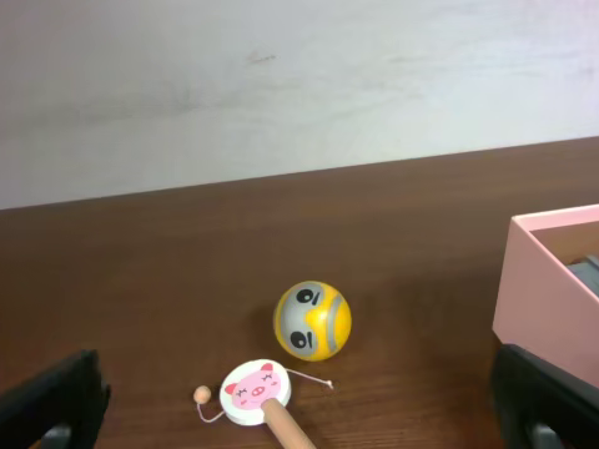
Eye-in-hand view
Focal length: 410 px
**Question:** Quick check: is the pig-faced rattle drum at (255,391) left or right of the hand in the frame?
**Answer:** left

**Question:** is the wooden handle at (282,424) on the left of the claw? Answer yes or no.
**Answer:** yes

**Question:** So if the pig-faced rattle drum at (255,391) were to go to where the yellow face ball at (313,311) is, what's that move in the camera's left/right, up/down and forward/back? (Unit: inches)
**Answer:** 1.6 to the right / 2.2 up / 0.0 forward

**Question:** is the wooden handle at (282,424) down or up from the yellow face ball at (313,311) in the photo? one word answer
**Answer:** down

